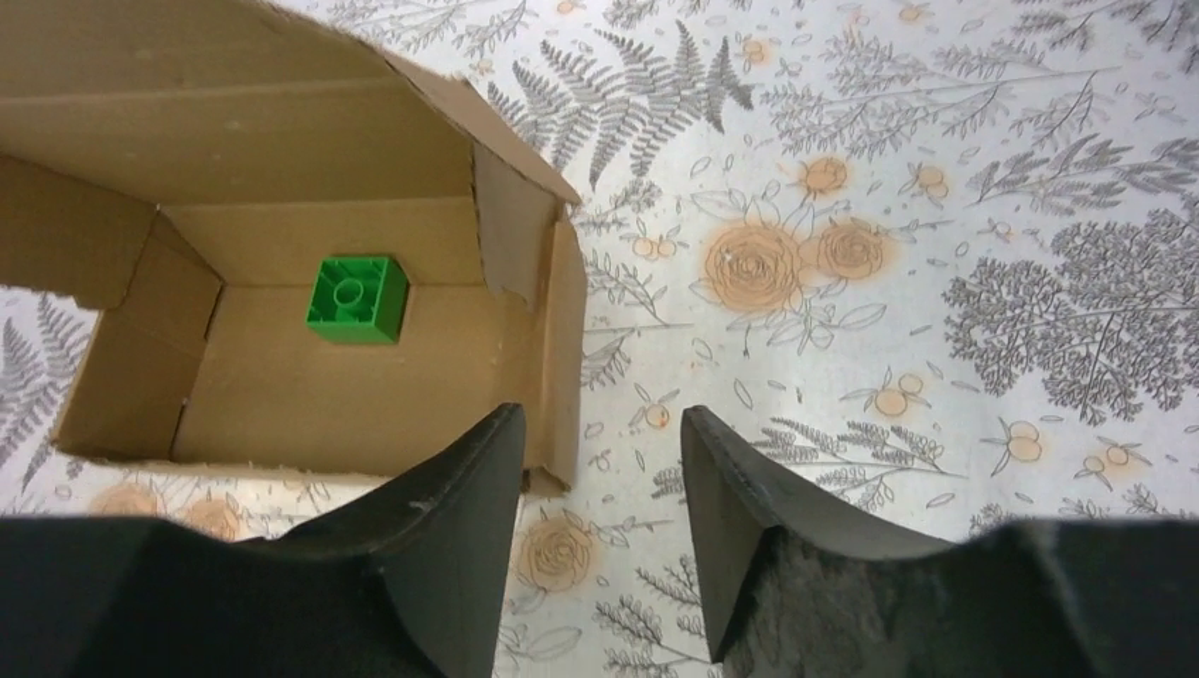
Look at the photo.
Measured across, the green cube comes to 3.9 cm.
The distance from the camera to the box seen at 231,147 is 18.1 cm.
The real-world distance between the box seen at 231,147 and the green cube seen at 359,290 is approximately 8.7 cm.
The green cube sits 26.0 cm from the camera.
